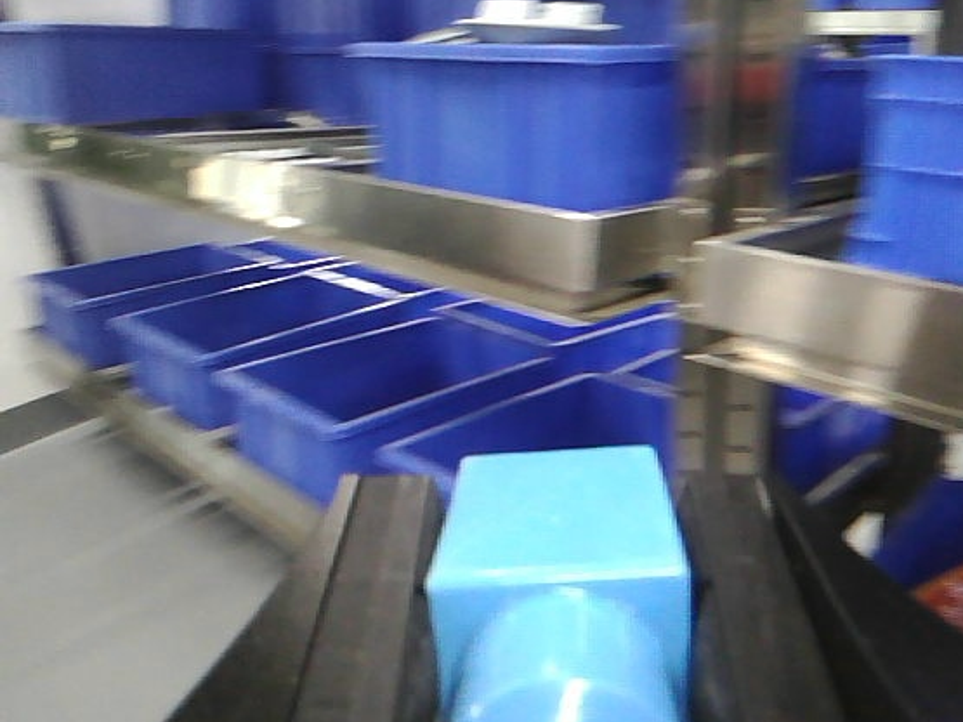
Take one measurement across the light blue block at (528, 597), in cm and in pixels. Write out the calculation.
Actual span ≈ 2.9 cm
Edge pixels: (429, 597), (689, 597)
Span in pixels = 689 - 429 = 260 px
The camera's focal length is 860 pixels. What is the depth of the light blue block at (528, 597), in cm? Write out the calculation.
Distance = focal length · actual span / span in pixels = 860 · 2.9 / 260 = 9.6 cm
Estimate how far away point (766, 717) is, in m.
0.077
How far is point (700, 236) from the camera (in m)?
0.824
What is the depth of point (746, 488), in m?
0.111
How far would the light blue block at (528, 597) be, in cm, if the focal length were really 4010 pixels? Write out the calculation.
Distance = focal length · actual span / span in pixels = 4010 · 2.9 / 260 = 44.7 cm
